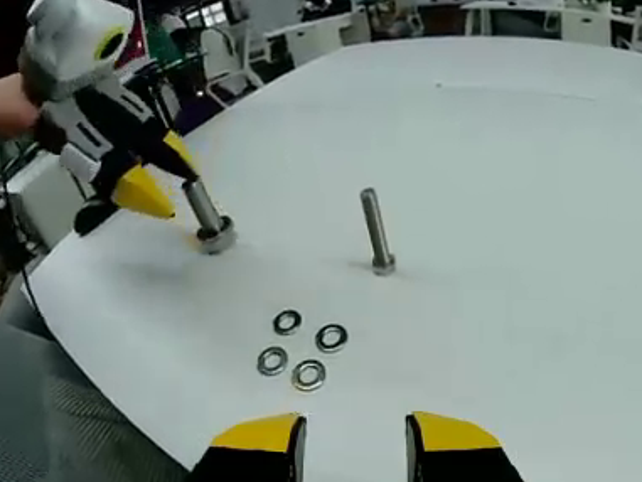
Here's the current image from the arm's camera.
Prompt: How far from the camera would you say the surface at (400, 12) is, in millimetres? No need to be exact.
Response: 3680 mm.

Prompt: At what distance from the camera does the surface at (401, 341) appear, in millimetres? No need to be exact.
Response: 191 mm.

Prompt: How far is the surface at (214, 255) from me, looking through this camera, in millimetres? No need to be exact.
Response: 311 mm.

